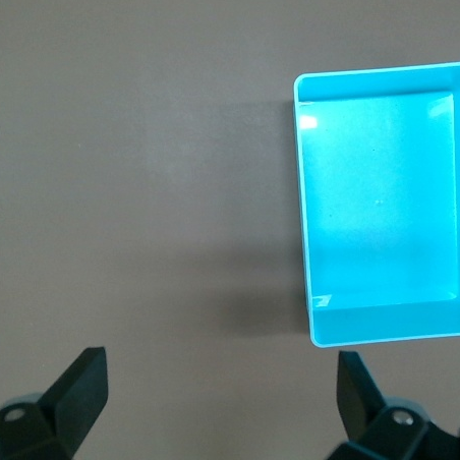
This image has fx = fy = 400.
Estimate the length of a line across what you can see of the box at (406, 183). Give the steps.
Physical size ≈ 31.8 cm
Edge pixels: (399, 69), (417, 338)
Apparent size = sqrt((417 - 399)^2 + (338 - 69)^2) = 270 px
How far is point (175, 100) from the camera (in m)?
0.54
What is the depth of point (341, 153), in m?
0.55
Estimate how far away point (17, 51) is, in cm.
52.9
